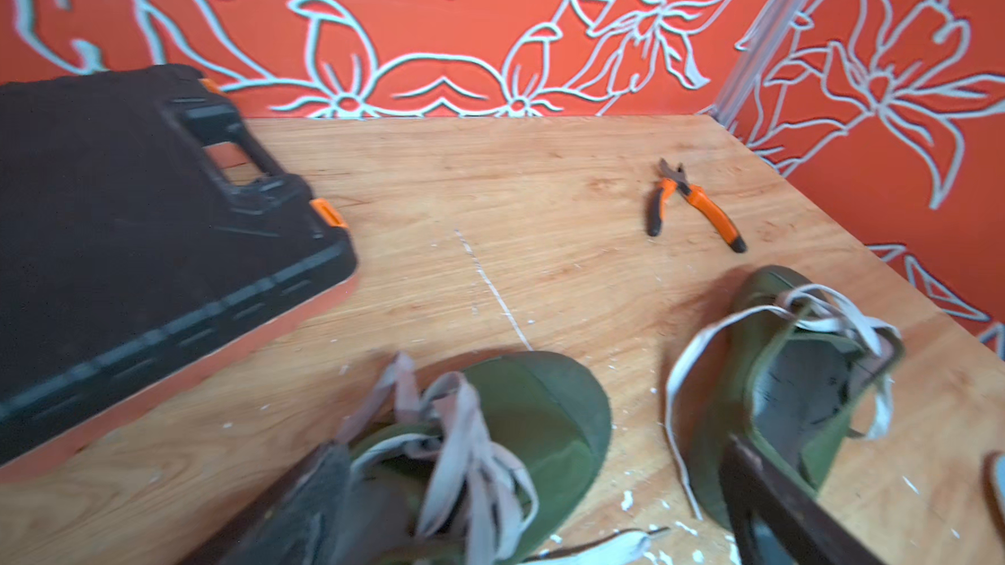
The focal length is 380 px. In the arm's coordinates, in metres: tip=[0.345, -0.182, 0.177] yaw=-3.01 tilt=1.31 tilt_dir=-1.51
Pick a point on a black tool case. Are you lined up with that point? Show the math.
Black tool case: pixel (143, 260)
Going straight down, the gripper lands at: (490, 528)
Offset right in the picture ≈ -0.201 m
Offset up in the picture ≈ 0.115 m
Picture right, in the arm's axes = (cos(yaw), sin(yaw)) = (cos(-3.01), sin(-3.01)) = (-0.991, -0.131)
Picture up, in the arm's axes = (-sin(yaw), cos(yaw)) = (0.131, -0.991)
Move = offset right · picture right + offset up · picture up = -0.201 · (-0.991, -0.131) + 0.115 · (0.131, -0.991) = (0.214, -0.088) m
Target = tip + move = (0.345, -0.182) + (0.214, -0.088) = (0.559, -0.270) m
Length of the move = √(0.214² + (-0.088)²) = 0.231 m
Lined up (within 0.02 m)? 0.231 ≥ 0.02, so no
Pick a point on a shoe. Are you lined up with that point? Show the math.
Shoe: pixel (460, 484)
Going straight down, the gripper lands at: (490, 528)
Offset right in the picture ≈ -0.012 m
Offset up in the picture ≈ 0.014 m
Picture right, in the arm's axes = (cos(yaw), sin(yaw)) = (cos(-3.01), sin(-3.01)) = (-0.991, -0.131)
Picture up, in the arm's axes = (-sin(yaw), cos(yaw)) = (0.131, -0.991)
Move = offset right · picture right + offset up · picture up = -0.012 · (-0.991, -0.131) + 0.014 · (0.131, -0.991) = (0.014, -0.012) m
Target = tip + move = (0.345, -0.182) + (0.014, -0.012) = (0.359, -0.194) m
Length of the move = √(0.014² + (-0.012)²) = 0.018 m
Lined up (within 0.02 m)? 0.018 < 0.02, so yes
